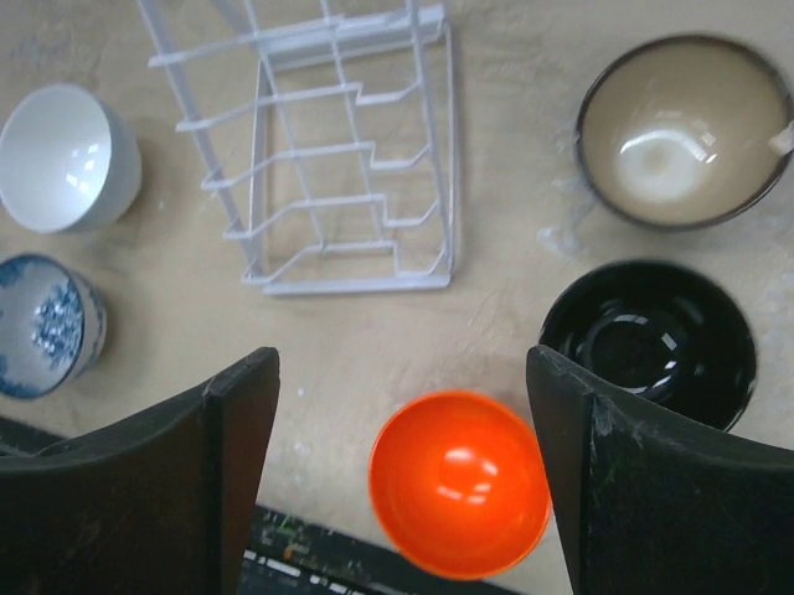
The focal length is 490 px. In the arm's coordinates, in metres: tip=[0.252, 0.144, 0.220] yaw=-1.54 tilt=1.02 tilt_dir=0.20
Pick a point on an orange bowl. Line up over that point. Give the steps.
Orange bowl: at (459, 489)
Spot straight below the gripper: (483, 353)
Gap right in the picture ~ -0.015 m
Gap up in the picture ~ -0.092 m
Picture right, in the arm's axes = (cos(yaw), sin(yaw)) = (cos(-1.54), sin(-1.54)) = (0.031, -1.000)
Picture up, in the arm's axes = (-sin(yaw), cos(yaw)) = (1.000, 0.031)
Move = gap right * picture right + gap up * picture up = -0.015 * (0.031, -1.000) + (-0.092) * (1.000, 0.031) = (-0.092, 0.012) m
New position = tip + move = (0.252, 0.144) + (-0.092, 0.012) = (0.160, 0.156) m
Distance to move = sqrt((-0.092)**2 + 0.012**2) = 0.093 m
Lined up before the move (within 0.02 m)? 0.093 >= 0.02, so no
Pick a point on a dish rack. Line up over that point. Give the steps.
Dish rack: at (320, 260)
Spot straight below the gripper: (483, 353)
Gap right in the picture ~ -0.126 m
Gap up in the picture ~ 0.074 m
Picture right, in the arm's axes = (cos(yaw), sin(yaw)) = (cos(-1.54), sin(-1.54)) = (0.031, -1.000)
Picture up, in the arm's axes = (-sin(yaw), cos(yaw)) = (1.000, 0.031)
Move = gap right * picture right + gap up * picture up = -0.126 * (0.031, -1.000) + 0.074 * (1.000, 0.031) = (0.070, 0.128) m
New position = tip + move = (0.252, 0.144) + (0.070, 0.128) = (0.322, 0.272) m
Distance to move = sqrt(0.070**2 + 0.128**2) = 0.146 m
Lined up before the move (within 0.02 m)? 0.146 >= 0.02, so no
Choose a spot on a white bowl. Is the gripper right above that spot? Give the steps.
White bowl: at (70, 155)
Spot straight below the gripper: (483, 353)
Gap right in the picture ~ -0.348 m
Gap up in the picture ~ 0.173 m
Picture right, in the arm's axes = (cos(yaw), sin(yaw)) = (cos(-1.54), sin(-1.54)) = (0.031, -1.000)
Picture up, in the arm's axes = (-sin(yaw), cos(yaw)) = (1.000, 0.031)
Move = gap right * picture right + gap up * picture up = -0.348 * (0.031, -1.000) + 0.173 * (1.000, 0.031) = (0.162, 0.353) m
New position = tip + move = (0.252, 0.144) + (0.162, 0.353) = (0.414, 0.497) m
Distance to move = sqrt(0.162**2 + 0.353**2) = 0.388 m
Lined up (within 0.02 m)? 0.388 >= 0.02, so no
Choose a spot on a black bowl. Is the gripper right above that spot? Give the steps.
Black bowl: at (649, 325)
Spot straight below the gripper: (483, 353)
Gap right in the picture ~ 0.107 m
Gap up in the picture ~ 0.017 m
Picture right, in the arm's axes = (cos(yaw), sin(yaw)) = (cos(-1.54), sin(-1.54)) = (0.031, -1.000)
Picture up, in the arm's axes = (-sin(yaw), cos(yaw)) = (1.000, 0.031)
Move = gap right * picture right + gap up * picture up = 0.107 * (0.031, -1.000) + 0.017 * (1.000, 0.031) = (0.020, -0.106) m
New position = tip + move = (0.252, 0.144) + (0.020, -0.106) = (0.272, 0.038) m
Distance to move = sqrt(0.020**2 + (-0.106)**2) = 0.108 m
Lined up (within 0.02 m)? 0.108 >= 0.02, so no
